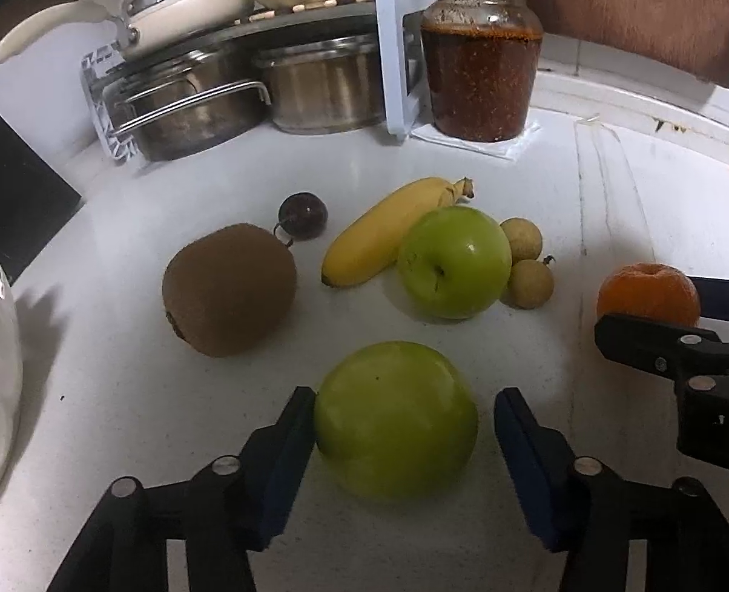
(1) Which is further off, pixel (x=380, y=124) or pixel (x=437, y=245)?
Solution: Pixel (x=380, y=124), by depth.
(2) At what distance from the camera does pixel (x=688, y=317) appear?
Solution: Roughly 10.6 centimeters from the viewpoint.
(3) Nearer to camera: pixel (x=169, y=404), or pixel (x=245, y=509)?
Solution: Pixel (x=245, y=509).
(4) For pixel (x=497, y=408) and pixel (x=117, y=309), whose distance to the camera is larger?
Solution: Pixel (x=117, y=309) is further away.
(5) Give the 3D distance separating pixel (x=437, y=245) and pixel (x=117, y=309).
Solution: Just about 20.2 centimeters.
